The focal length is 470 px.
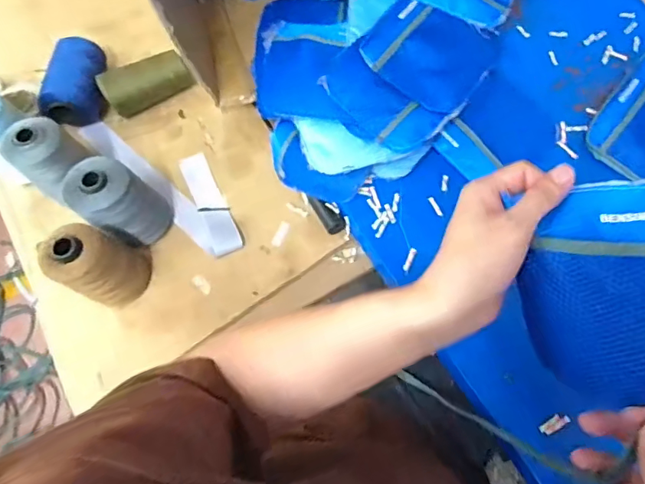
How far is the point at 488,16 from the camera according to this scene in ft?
1.831

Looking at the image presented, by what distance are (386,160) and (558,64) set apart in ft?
0.998

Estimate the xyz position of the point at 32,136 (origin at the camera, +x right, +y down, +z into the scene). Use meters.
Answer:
(-0.299, -0.115, 0.537)

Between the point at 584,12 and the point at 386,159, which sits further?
the point at 584,12

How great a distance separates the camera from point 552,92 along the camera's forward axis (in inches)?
23.11

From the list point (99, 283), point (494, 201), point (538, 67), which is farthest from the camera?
point (538, 67)

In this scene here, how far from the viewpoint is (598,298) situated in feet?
0.904

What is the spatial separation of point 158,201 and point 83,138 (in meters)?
0.167

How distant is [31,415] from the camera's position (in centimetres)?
132.9

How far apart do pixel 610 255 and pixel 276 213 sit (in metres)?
0.411

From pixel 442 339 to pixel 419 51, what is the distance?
36.7 centimetres

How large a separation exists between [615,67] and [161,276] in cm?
65.4

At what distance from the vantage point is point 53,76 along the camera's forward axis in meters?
0.631

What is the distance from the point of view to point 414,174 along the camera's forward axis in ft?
1.859

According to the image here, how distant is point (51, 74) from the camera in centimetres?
63.3

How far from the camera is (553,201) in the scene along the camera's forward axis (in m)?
0.291

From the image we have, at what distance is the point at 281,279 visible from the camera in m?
0.575

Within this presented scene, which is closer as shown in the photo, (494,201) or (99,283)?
(494,201)

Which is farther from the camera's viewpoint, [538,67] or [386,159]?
[538,67]

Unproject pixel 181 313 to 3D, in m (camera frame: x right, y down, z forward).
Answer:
(-0.156, 0.078, 0.579)

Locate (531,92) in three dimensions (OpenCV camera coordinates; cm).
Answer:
(28.9, -20.7, 59.3)

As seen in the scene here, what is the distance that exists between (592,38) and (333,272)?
1.644 ft

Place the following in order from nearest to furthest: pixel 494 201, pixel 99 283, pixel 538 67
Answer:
pixel 494 201 → pixel 99 283 → pixel 538 67
